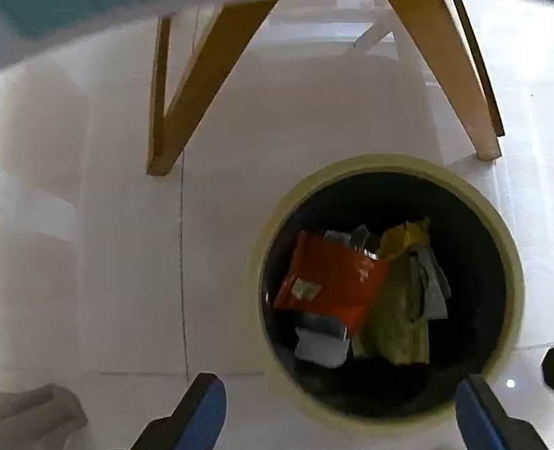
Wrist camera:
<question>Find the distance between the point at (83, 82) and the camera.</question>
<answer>about 636 mm</answer>
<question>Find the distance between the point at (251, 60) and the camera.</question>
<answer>about 593 mm</answer>
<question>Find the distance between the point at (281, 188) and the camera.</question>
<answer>about 549 mm</answer>
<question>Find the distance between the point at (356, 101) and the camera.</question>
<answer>about 563 mm</answer>
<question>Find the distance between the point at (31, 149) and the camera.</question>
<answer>about 622 mm</answer>
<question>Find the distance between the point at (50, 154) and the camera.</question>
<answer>about 614 mm</answer>
